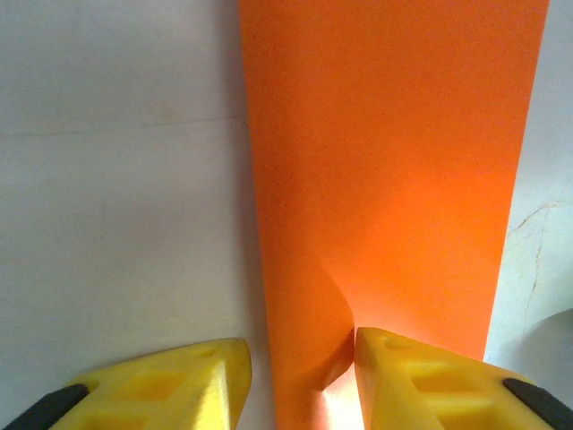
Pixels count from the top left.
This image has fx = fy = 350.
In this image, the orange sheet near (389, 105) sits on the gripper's right.
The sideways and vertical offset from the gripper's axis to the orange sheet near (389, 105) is 2cm to the right and 6cm up.
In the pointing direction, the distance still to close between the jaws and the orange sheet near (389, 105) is 2cm.
